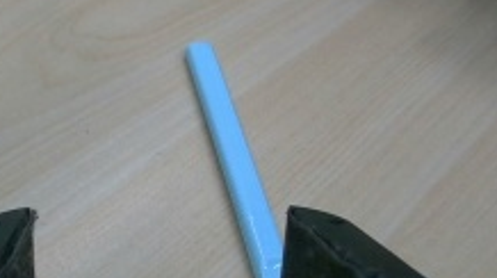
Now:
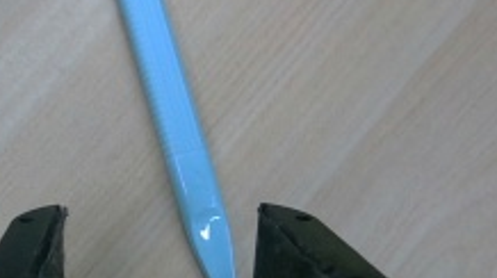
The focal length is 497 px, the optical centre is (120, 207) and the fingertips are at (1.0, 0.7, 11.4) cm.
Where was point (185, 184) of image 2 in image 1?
[257, 238]
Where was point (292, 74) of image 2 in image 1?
[333, 180]
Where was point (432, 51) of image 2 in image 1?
[436, 180]
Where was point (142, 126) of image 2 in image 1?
[218, 198]
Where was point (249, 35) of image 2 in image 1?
[298, 151]
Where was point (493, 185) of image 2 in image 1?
out of view
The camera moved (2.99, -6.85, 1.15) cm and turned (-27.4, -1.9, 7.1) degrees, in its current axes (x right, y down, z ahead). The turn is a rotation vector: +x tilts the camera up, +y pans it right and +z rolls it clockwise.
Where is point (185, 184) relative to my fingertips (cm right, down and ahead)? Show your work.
Same point in image 1: (257, 238)
Lens distortion: small
Corrected for the turn = (257, 238) rotated by (27.4, 1.9, -7.1) degrees = (277, -34)
Disparity in y = -34 − 184 = -218 px
Pixels from centre = -34 − 207 = -241 px
Depth = (focal length × move down − pixels from centre × move ahead) / disparity = (497 × (-6.85) − (-241) × 1.15) / (-218) = (-3404.45 − (-277.15)) / (-218) = -3127.3 / (-218) = 14.3 cm
Right of the camera = (x − centre x) × depth / focal length = (185 − 120) × 14.3 / 497 = 1.9 cm
Down from the camera = (y − centre y) × depth / focal length = (184 − 207) × 14.3 / 497 = -0.7 cm
Offset = (right, down, depth) − fingertips = (1.9, -0.7, 14.3) − (1.0, 0.7, 11.4) = (0.9, -1.4, 2.9) cm
Between the fingers? no
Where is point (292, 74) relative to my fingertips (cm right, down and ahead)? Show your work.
Same point in image 1: (333, 180)
Lens distortion: small
Corrected for the turn = (333, 180) rotated by (27.4, 1.9, -7.1) degrees = (370, -124)
Disparity in y = -124 − 74 = -198 px
Pixels from centre = -124 − 207 = -331 px
Depth = (focal length × move down − pixels from centre × move ahead) / disparity = (497 × (-6.85) − (-331) × 1.15) / (-198) = (-3404.45 − (-380.65)) / (-198) = -3023.8 / (-198) = 15.3 cm
Right of the camera = (x − centre x) × depth / focal length = (292 − 120) × 15.3 / 497 = 5.3 cm
Down from the camera = (y − centre y) × depth / focal length = (74 − 207) × 15.3 / 497 = -4.1 cm
Offset = (right, down, depth) − fingertips = (5.3, -4.1, 15.3) − (1.0, 0.7, 11.4) = (4.3, -4.8, 3.9) cm
Between the fingers? no
